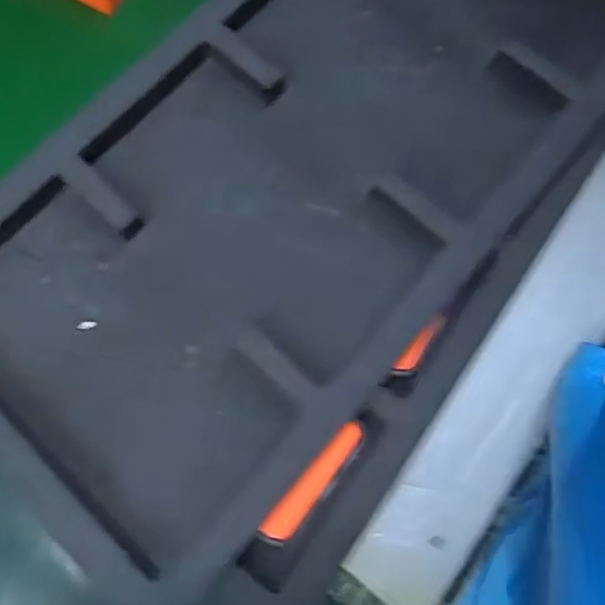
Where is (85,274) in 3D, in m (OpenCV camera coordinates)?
(-0.120, -0.016, 0.330)

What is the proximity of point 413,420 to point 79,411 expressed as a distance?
0.579ft

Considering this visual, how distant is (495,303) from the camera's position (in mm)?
349

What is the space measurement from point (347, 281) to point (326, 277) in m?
0.01

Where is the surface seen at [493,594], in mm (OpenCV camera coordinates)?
(146, 223, 517)

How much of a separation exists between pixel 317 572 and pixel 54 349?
0.18m

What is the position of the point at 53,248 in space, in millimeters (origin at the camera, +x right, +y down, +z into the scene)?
(-140, -30, 332)

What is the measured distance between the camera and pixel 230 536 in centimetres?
30.8

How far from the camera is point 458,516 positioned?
1.405 feet

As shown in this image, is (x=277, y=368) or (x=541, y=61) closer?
(x=277, y=368)

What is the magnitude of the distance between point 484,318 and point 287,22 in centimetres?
20.9

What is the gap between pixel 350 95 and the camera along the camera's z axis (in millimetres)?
360

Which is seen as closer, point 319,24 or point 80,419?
point 80,419

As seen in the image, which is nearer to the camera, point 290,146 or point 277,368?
point 277,368

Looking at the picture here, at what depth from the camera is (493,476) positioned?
17.10 inches

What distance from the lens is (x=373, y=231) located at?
33.7 cm

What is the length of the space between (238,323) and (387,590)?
0.697ft

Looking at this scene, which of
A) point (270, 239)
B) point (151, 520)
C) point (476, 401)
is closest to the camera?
point (151, 520)

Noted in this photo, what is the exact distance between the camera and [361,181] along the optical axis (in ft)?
1.14

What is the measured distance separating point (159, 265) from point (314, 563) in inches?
6.84

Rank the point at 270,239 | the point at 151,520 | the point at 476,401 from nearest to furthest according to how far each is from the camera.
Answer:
the point at 151,520, the point at 270,239, the point at 476,401

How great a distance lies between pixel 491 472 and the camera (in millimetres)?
434

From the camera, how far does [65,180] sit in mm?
320
